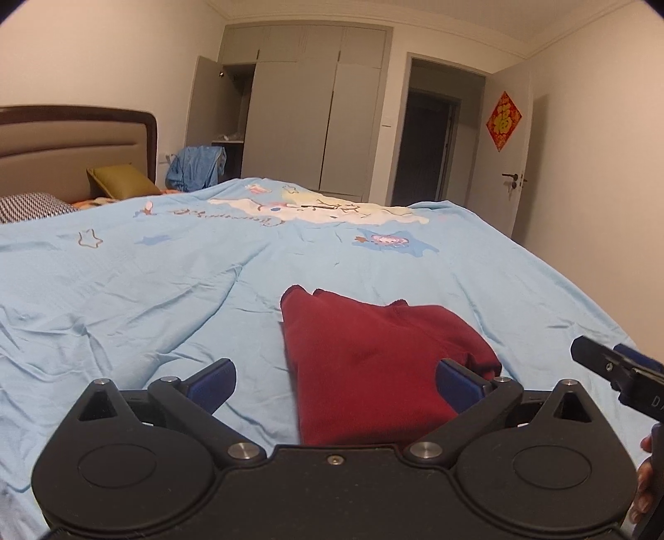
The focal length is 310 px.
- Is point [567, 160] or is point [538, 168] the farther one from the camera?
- It would be point [538, 168].
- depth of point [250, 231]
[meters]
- That's 0.87 meters.
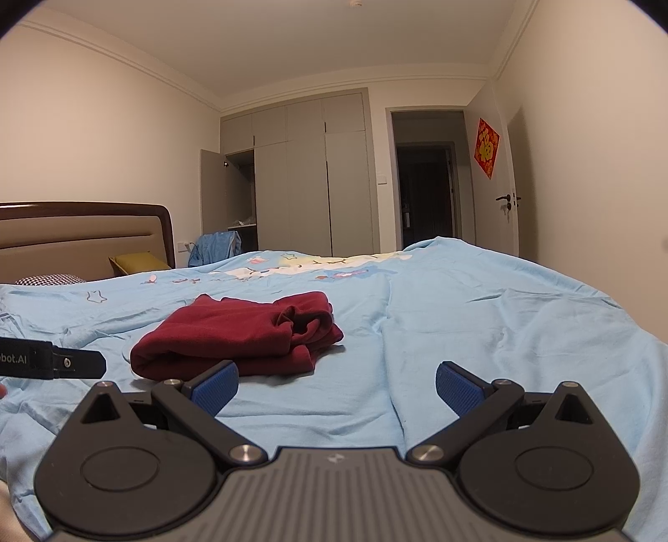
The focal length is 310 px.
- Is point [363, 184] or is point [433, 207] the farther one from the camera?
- It would be point [433, 207].
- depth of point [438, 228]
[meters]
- That's 4.50 meters.
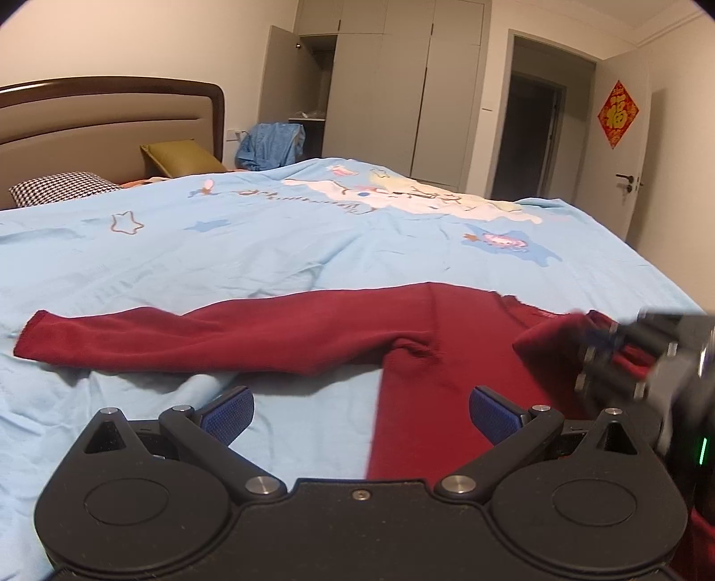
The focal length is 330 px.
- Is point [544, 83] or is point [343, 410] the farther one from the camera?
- It would be point [544, 83].
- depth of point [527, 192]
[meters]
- That's 3.96 meters.
